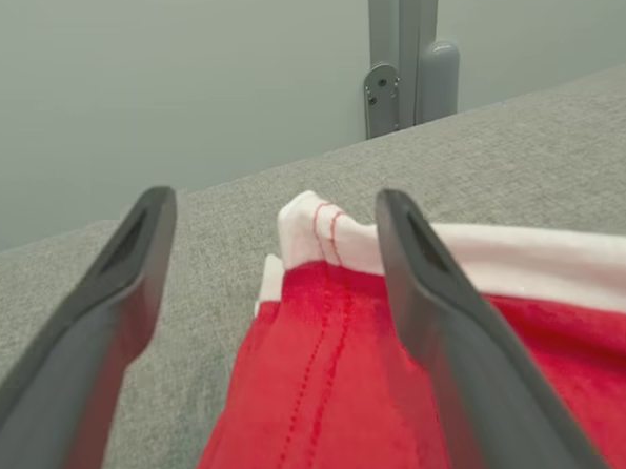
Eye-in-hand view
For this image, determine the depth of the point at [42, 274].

18 cm

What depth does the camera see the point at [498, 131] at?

22 cm

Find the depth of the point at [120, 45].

39 cm

